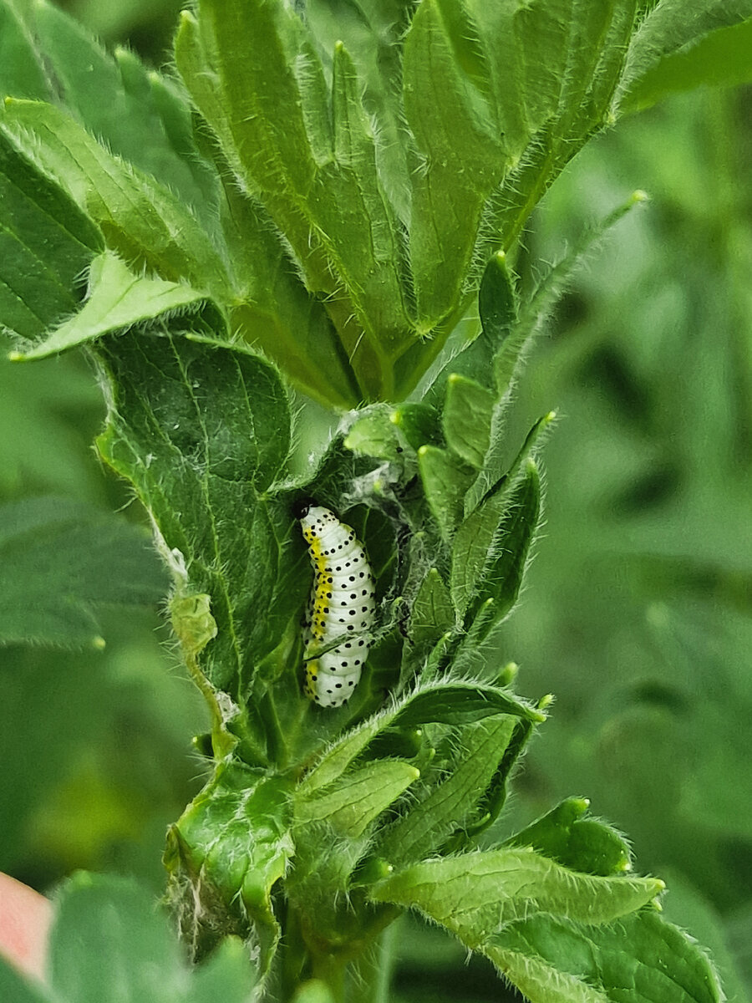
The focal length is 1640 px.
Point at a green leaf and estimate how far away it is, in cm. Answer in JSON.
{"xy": [210, 482], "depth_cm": 14.1}
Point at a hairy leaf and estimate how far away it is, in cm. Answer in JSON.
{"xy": [510, 892], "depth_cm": 13.7}
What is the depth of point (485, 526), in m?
0.14
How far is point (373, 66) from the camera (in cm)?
16.3
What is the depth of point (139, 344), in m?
0.14
